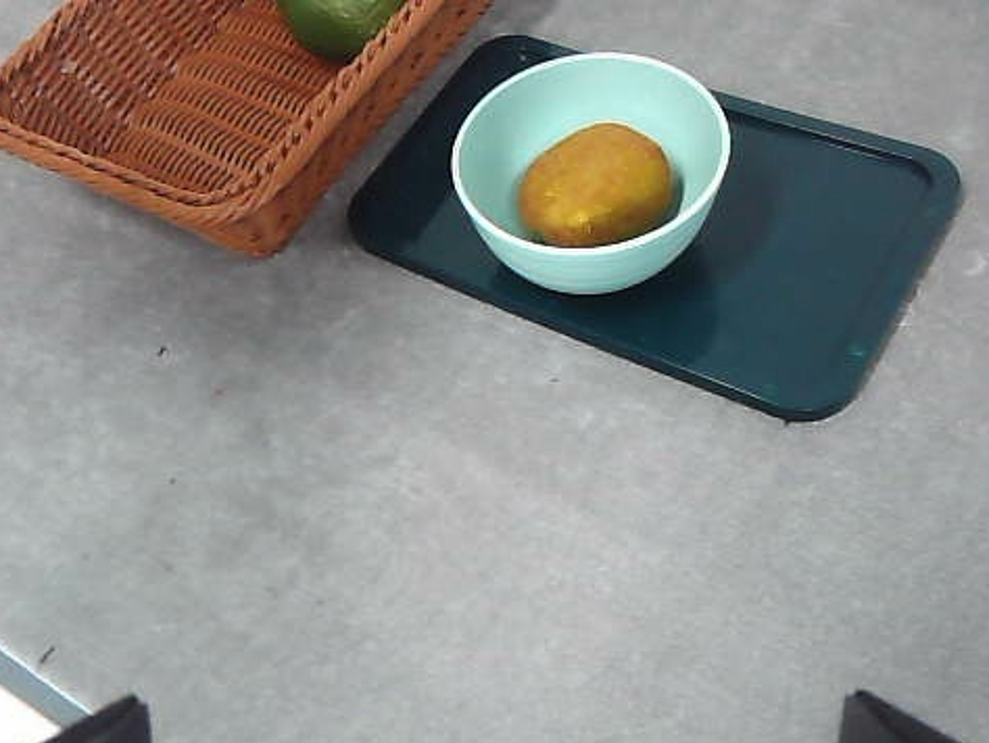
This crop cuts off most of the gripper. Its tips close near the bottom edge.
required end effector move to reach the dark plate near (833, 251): right by 15.6 cm, up by 2.1 cm, forward by 34.2 cm
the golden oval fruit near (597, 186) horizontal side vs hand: right
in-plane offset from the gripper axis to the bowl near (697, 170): right by 9.1 cm, up by 5.6 cm
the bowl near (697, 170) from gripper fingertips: 36.0 cm
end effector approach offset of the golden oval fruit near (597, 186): 33.3 cm
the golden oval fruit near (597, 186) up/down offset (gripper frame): up by 5.0 cm
